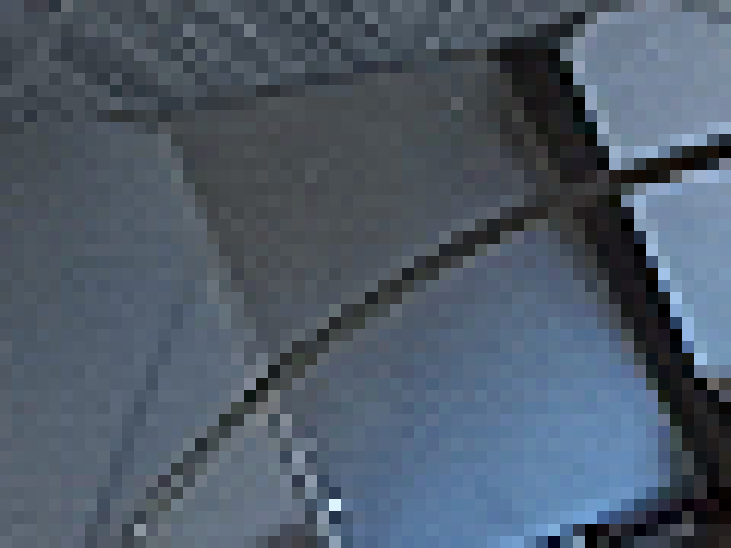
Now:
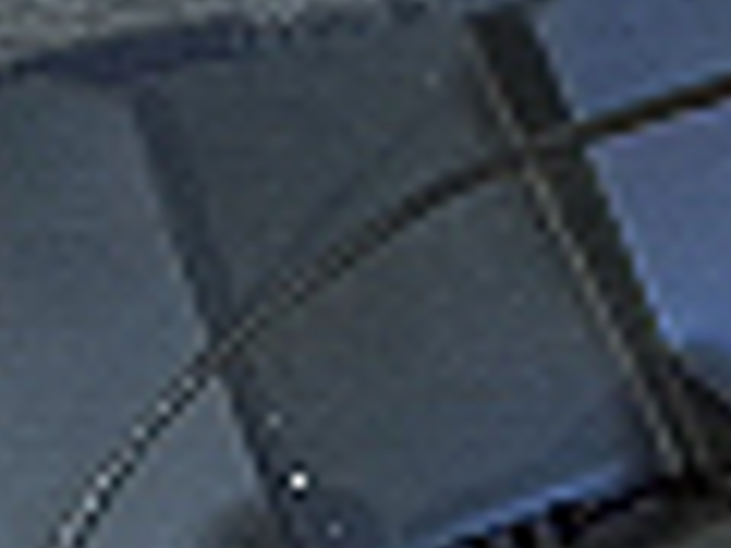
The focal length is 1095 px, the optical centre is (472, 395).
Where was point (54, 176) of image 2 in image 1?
[99, 204]
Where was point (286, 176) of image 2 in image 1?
[322, 202]
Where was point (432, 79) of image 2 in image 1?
[464, 105]
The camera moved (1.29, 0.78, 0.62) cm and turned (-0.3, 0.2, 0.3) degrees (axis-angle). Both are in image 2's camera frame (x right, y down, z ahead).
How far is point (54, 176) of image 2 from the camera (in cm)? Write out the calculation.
Match in image 1: (99, 204)
Lens distortion: small
Corrected for the turn = (99, 204) rotated by (0.3, -0.2, -0.3) degrees = (93, 200)
Disparity in x = 93 - 54 = 39 px
Pixels from centre = 93 - 472 = -379 px
Depth = (focal length · move right - pixels from centre · move ahead) / disparity = (1095 · 1.29 - (-379) · 0.62) / 39 = (1412.55 - (-234.98)) / 39 = 1647.53 / 39 = 42.2 cm
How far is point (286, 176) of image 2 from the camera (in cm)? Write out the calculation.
Match in image 1: (322, 202)
Lens distortion: small
Corrected for the turn = (322, 202) rotated by (0.3, -0.2, -0.3) degrees = (317, 197)
Disparity in x = 317 - 286 = 31 px
Pixels from centre = 317 - 472 = -155 px
Depth = (focal length · move right - pixels from centre · move ahead) / disparity = (1095 · 1.29 - (-155) · 0.62) / 31 = (1412.55 - (-96.1)) / 31 = 1508.65 / 31 = 48.7 cm
